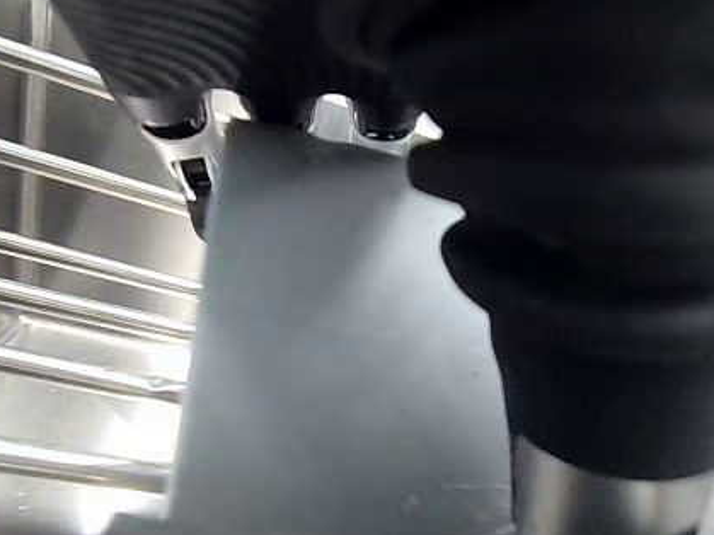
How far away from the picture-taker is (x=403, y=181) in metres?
0.116

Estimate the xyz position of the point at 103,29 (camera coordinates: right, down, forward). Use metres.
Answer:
(-0.038, -0.036, 0.084)

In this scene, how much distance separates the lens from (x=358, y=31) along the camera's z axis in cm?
6.5

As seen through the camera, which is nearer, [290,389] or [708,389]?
[708,389]

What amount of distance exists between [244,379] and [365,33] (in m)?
0.068

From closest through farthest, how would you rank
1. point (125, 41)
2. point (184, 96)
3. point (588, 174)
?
1. point (588, 174)
2. point (125, 41)
3. point (184, 96)

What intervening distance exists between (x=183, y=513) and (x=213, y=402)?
2.1 centimetres

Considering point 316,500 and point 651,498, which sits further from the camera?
point 316,500

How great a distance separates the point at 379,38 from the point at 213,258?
0.212 feet

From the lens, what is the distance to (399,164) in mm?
119

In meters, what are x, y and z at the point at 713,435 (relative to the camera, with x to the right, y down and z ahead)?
(0.045, 0.021, 0.061)

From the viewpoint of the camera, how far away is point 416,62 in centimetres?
5.9

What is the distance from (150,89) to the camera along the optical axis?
10.4 cm

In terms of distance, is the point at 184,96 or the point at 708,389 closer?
the point at 708,389

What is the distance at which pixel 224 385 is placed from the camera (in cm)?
10.3

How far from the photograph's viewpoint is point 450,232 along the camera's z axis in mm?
70

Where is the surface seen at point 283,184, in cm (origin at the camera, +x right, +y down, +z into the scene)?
(-1.6, -1.8, 11.8)

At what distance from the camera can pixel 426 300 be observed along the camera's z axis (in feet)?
0.339

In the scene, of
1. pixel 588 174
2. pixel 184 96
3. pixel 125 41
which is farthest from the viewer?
pixel 184 96

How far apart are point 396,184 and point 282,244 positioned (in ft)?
0.094

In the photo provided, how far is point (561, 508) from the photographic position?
7.1 centimetres

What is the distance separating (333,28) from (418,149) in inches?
0.73
